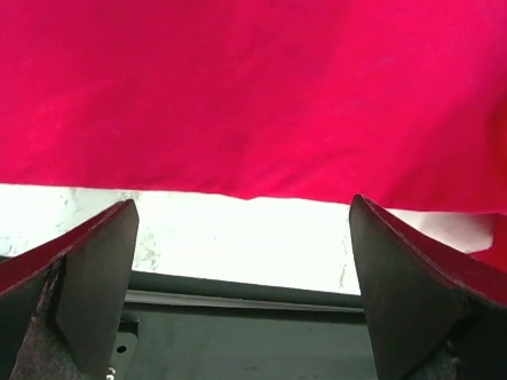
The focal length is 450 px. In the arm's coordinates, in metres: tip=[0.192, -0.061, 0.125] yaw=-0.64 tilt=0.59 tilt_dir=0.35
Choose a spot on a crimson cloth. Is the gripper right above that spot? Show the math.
Crimson cloth: pixel (326, 39)
Where the gripper would land: (169, 112)
Error right in the image ≈ 0.097 m
Error up in the image ≈ 0.035 m
Image right, in the arm's axes = (cos(yaw), sin(yaw)) = (cos(-0.64), sin(-0.64)) = (0.802, -0.597)
Image up, in the arm's axes = (-sin(yaw), cos(yaw)) = (0.597, 0.802)
Move = error right × image right + error up × image up = 0.097 × (0.802, -0.597) + 0.035 × (0.597, 0.802) = (0.099, -0.030) m
Goal = tip + move = (0.192, -0.061) + (0.099, -0.030) = (0.291, -0.091) m
Length of the move = √(0.099² + (-0.030)²) = 0.103 m
Lined up (within 0.02 m)? 0.103 ≥ 0.02, so no
